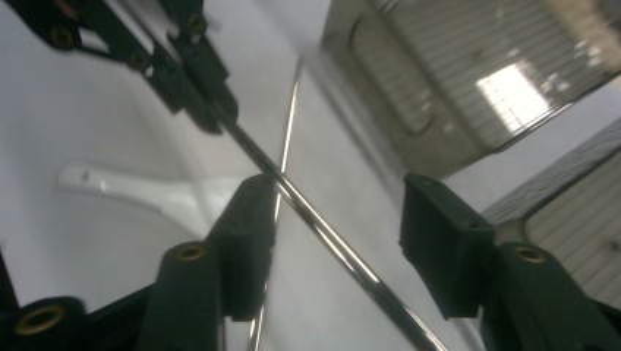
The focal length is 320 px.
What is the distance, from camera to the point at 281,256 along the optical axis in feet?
0.680

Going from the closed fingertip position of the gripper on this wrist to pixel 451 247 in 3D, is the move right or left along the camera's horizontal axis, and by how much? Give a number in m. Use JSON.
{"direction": "right", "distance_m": 0.023}

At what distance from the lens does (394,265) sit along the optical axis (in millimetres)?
218

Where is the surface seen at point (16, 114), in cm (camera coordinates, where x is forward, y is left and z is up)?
(20.7, 19.2, 4.0)

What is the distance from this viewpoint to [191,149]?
21.9cm

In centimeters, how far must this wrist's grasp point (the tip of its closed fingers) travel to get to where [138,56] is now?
9.2

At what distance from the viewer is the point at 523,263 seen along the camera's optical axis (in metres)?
0.062

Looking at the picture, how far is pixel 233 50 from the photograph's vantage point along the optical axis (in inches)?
9.83

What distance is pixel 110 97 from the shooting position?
22.1 cm

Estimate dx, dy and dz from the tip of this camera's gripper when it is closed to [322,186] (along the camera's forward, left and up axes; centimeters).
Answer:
(11.4, 0.0, -0.1)

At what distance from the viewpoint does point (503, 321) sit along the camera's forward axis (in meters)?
0.061

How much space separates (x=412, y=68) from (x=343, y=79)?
83 millimetres

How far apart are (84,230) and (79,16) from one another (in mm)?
137

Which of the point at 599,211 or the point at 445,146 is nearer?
the point at 445,146

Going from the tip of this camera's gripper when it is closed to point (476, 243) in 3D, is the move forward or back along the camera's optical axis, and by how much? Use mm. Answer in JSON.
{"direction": "back", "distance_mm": 44}

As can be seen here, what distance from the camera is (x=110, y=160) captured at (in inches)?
8.18

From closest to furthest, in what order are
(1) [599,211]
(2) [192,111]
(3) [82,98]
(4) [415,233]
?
(4) [415,233] < (2) [192,111] < (3) [82,98] < (1) [599,211]

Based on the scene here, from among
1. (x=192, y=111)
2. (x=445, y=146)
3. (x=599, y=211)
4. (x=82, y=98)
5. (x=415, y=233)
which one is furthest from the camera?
(x=599, y=211)

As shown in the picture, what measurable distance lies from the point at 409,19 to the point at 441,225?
0.269m

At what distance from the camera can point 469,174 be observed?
9.86 inches

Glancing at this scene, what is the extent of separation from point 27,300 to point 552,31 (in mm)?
475

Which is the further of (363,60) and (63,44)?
(363,60)

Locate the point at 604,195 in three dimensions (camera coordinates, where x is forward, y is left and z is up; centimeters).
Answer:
(26.6, -24.7, -1.6)

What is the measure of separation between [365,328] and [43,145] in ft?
0.781

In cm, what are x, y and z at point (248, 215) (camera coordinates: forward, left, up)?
(7.5, 1.5, -0.9)

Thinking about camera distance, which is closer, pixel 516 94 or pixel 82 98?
pixel 82 98

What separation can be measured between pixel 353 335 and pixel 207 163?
148 mm
